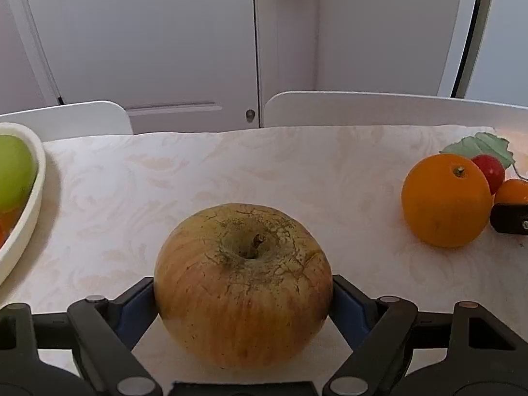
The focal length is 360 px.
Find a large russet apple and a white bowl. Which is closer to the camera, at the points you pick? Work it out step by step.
Large russet apple: pixel (243, 288), depth ≈ 11.6 cm
White bowl: pixel (7, 260), depth ≈ 17.8 cm
Depths: 11.6 < 17.8
Answer: large russet apple
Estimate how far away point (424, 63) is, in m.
0.347
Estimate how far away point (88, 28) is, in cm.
104.2
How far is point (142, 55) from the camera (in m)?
1.130
